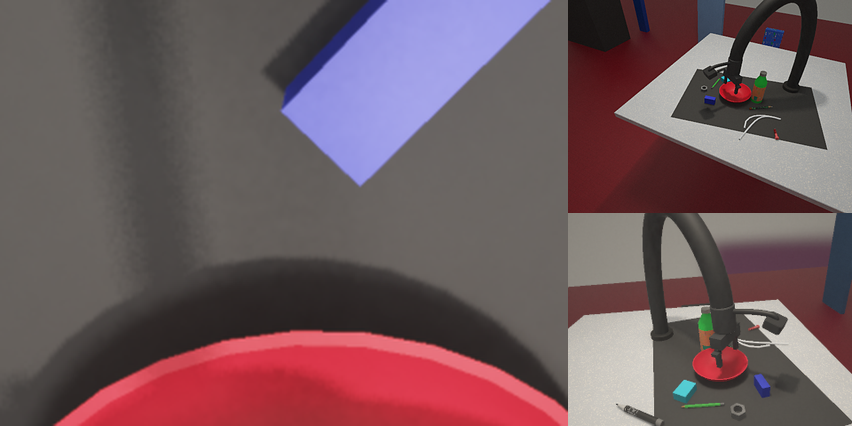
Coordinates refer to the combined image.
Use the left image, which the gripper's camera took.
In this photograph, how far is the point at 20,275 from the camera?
19.3 centimetres

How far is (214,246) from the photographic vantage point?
0.189 meters

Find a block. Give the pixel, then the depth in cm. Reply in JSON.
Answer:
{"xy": [418, 39], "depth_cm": 14.3}

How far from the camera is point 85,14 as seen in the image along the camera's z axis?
0.573 feet

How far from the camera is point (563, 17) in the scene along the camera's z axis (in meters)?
0.172

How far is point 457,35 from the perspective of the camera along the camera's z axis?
5.61 inches

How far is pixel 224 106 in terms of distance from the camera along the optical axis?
18.0 centimetres

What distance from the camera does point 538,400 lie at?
0.159m
